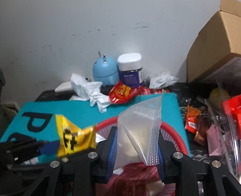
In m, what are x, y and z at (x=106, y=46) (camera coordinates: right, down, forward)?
(-0.047, -0.161, 0.386)

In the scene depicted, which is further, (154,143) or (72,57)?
(72,57)

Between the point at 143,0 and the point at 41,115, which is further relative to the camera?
the point at 41,115

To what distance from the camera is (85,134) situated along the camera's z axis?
145mm

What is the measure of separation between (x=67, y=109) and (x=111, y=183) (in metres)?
0.29

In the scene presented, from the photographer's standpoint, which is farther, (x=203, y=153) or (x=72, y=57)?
(x=72, y=57)

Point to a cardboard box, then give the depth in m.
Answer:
(240,41), 0.120 m

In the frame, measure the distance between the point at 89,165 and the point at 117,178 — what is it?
0.297 feet

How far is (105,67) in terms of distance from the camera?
0.36 m

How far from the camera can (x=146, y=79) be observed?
0.40 metres

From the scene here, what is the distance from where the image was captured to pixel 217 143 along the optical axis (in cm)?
16.7

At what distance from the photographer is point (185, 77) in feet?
1.27

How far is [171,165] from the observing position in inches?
2.72

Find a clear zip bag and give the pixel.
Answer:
(140, 129)

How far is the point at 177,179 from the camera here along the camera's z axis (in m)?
0.06

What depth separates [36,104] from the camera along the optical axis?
44.2 cm

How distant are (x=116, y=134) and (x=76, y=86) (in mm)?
326

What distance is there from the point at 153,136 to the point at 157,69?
0.34 meters

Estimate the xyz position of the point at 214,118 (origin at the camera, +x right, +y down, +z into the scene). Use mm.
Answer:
(178, 41, 194)
